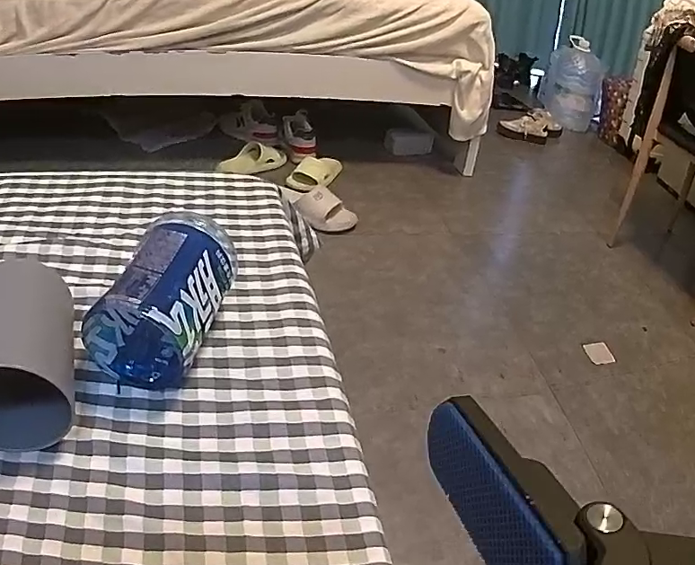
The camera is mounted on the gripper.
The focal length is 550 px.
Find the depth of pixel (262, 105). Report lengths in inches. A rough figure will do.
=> 73
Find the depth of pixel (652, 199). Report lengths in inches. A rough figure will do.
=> 84
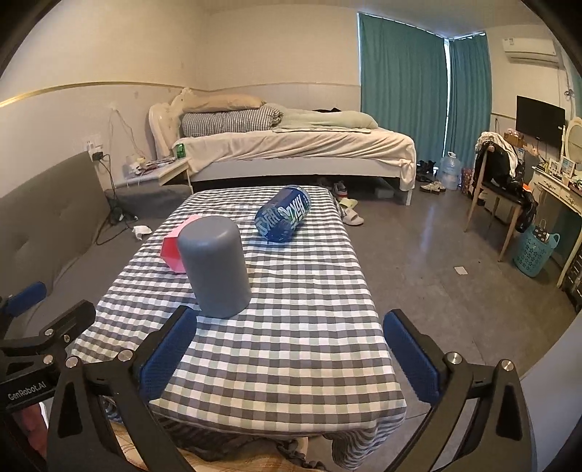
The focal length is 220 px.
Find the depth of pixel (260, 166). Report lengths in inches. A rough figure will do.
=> 63
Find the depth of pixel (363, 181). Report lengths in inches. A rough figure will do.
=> 80
